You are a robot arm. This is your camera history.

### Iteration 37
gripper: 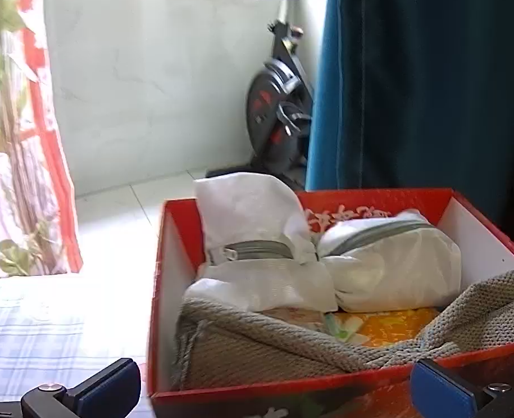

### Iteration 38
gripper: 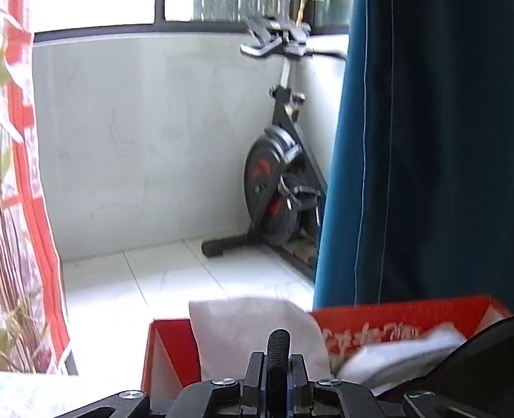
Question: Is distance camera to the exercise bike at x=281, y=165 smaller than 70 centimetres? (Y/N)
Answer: N.

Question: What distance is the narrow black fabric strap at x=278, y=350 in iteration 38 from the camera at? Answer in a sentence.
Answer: The distance between the camera and the narrow black fabric strap at x=278, y=350 in iteration 38 comes out to 12.9 centimetres.

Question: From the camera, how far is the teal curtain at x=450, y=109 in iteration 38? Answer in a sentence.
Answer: The depth of the teal curtain at x=450, y=109 in iteration 38 is 38.3 centimetres.

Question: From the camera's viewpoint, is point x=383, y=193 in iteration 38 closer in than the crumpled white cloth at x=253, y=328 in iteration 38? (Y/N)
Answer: N.

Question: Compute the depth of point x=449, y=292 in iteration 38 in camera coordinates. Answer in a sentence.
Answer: The camera sees point x=449, y=292 in iteration 38 at a depth of 45.7 centimetres.

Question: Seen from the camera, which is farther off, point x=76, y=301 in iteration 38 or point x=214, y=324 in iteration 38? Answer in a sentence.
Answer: Comparing how far point x=76, y=301 in iteration 38 and point x=214, y=324 in iteration 38 are from the camera, the farther is point x=76, y=301 in iteration 38.

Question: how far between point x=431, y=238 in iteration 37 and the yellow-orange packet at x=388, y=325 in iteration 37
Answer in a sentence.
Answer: As the crow flies, point x=431, y=238 in iteration 37 to the yellow-orange packet at x=388, y=325 in iteration 37 is 8.6 centimetres.

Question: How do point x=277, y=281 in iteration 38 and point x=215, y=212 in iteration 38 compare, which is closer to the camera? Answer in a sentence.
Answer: Between point x=277, y=281 in iteration 38 and point x=215, y=212 in iteration 38, the one that comes first in depth is point x=277, y=281 in iteration 38.

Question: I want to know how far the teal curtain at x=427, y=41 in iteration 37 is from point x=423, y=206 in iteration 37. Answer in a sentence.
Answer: The 3D distance between the teal curtain at x=427, y=41 in iteration 37 and point x=423, y=206 in iteration 37 comes to 19.8 centimetres.

